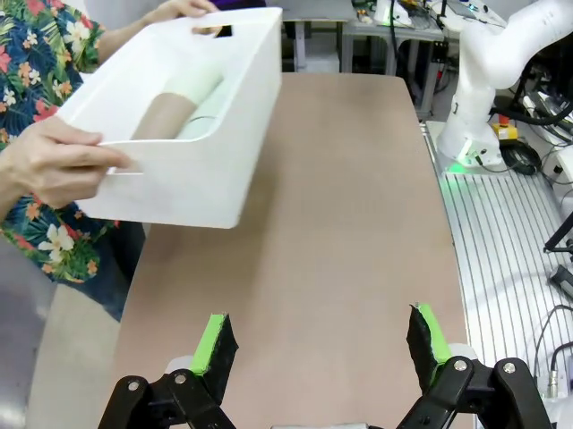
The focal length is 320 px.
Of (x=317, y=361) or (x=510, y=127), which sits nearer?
(x=317, y=361)

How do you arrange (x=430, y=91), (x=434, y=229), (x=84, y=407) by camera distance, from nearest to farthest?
(x=434, y=229)
(x=84, y=407)
(x=430, y=91)

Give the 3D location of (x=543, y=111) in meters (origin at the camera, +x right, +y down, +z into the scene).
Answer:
(0.951, -0.404, 0.883)

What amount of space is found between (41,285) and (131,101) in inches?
70.38

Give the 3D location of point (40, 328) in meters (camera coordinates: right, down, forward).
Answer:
(-1.412, 0.621, 1.398)

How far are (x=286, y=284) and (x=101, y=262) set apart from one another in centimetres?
43.6

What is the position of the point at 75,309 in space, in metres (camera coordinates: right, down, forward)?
(-1.164, 0.493, 1.472)

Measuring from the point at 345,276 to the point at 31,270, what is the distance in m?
2.088

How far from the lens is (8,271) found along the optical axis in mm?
1630

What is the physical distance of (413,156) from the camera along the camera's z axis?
0.713 m

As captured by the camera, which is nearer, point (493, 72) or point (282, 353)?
point (282, 353)

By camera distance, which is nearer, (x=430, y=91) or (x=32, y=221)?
(x=32, y=221)

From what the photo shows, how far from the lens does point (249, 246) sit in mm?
597

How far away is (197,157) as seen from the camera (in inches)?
11.22

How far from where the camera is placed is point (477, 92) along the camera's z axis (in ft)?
2.332

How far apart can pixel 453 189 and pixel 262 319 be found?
2.133ft

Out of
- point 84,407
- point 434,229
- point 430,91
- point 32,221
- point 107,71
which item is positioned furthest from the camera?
point 430,91

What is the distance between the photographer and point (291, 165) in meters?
0.714

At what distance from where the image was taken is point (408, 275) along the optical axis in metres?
0.541

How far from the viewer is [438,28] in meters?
1.639

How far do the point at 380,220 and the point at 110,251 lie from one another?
2.048 ft

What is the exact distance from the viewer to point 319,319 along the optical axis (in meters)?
0.506

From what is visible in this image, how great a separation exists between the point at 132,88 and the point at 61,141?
0.252 metres
